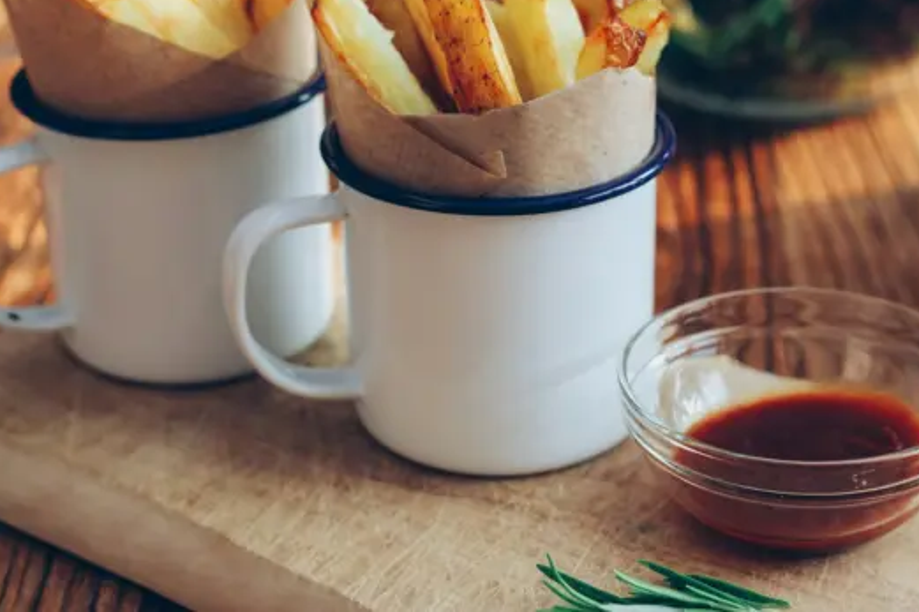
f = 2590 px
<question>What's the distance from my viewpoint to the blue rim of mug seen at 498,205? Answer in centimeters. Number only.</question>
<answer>61.5</answer>
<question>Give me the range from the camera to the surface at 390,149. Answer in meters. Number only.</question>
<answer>0.618</answer>
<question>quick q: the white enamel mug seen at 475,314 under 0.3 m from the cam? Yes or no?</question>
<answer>No.</answer>
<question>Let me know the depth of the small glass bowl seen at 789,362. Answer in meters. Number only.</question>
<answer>0.687</answer>
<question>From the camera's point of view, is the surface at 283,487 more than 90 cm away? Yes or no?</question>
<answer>No.</answer>
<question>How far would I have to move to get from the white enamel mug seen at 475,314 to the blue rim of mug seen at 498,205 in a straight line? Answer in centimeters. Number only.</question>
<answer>3.2</answer>
